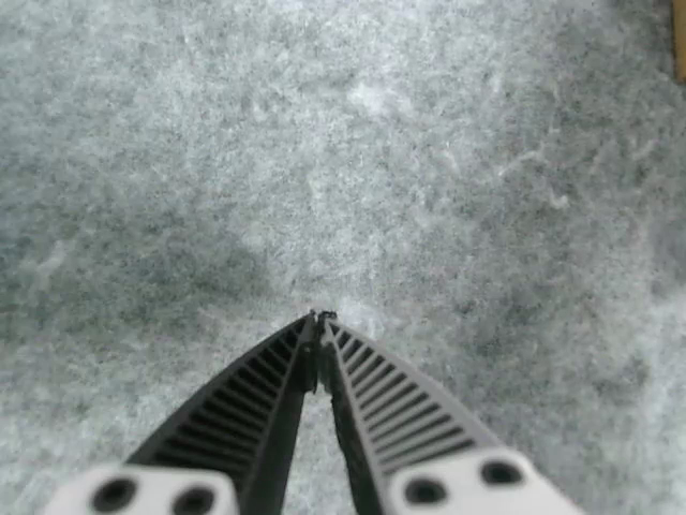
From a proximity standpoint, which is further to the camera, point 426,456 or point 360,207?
point 360,207

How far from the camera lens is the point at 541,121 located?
6.76 inches

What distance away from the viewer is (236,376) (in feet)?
0.334

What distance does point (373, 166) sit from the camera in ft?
0.524

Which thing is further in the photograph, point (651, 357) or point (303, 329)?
point (651, 357)

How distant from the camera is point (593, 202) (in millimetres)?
173

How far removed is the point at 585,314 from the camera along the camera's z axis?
0.168 meters

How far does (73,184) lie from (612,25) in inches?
7.68

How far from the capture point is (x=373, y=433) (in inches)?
3.40

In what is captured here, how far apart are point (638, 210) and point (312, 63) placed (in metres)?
0.127

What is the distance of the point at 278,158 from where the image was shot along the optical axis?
155 mm

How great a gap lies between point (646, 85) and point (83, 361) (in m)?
0.214

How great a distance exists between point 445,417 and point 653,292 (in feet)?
0.418

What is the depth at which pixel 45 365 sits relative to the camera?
5.46 inches

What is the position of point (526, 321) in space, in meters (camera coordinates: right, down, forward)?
(0.062, 0.022, 0.164)

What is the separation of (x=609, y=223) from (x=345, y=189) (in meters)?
0.096

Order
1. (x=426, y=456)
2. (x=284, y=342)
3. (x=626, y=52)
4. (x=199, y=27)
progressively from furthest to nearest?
(x=626, y=52) → (x=199, y=27) → (x=284, y=342) → (x=426, y=456)

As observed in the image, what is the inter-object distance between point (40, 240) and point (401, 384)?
11.3 centimetres

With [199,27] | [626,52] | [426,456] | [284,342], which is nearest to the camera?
[426,456]

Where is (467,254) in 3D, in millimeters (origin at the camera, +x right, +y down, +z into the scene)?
(42, 0, 163)

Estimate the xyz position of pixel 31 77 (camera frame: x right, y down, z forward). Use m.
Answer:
(-0.093, -0.053, 0.144)

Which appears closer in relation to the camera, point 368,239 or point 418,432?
point 418,432

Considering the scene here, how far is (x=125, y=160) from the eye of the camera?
0.482ft
